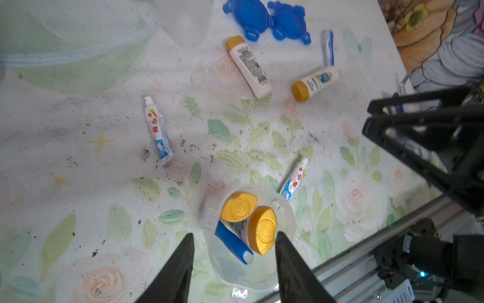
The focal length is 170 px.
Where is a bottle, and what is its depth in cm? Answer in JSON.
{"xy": [237, 47], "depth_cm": 32.0}
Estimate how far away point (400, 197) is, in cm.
39.8
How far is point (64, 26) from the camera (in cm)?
26.0
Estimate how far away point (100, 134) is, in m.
0.244
